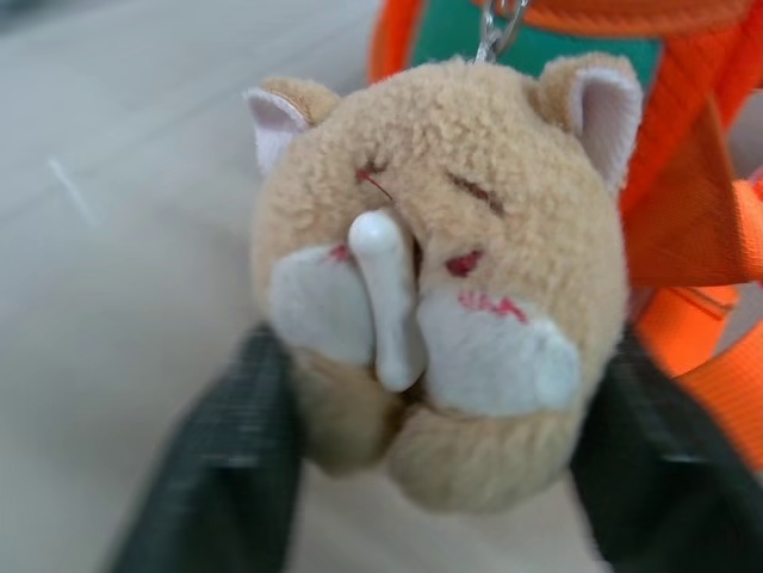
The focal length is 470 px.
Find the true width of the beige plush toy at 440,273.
0.058 m
